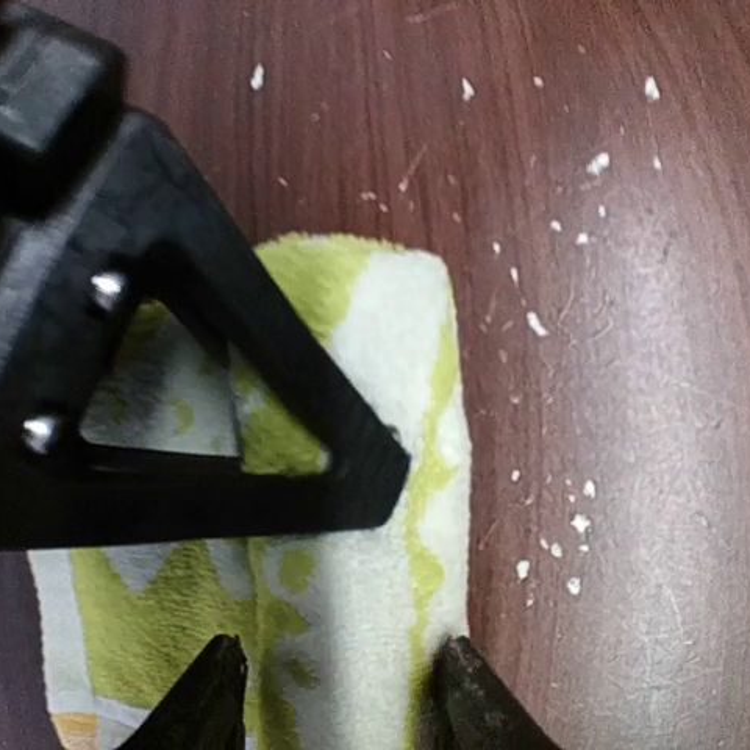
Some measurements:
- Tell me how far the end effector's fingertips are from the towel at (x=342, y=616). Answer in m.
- ~0.011 m.
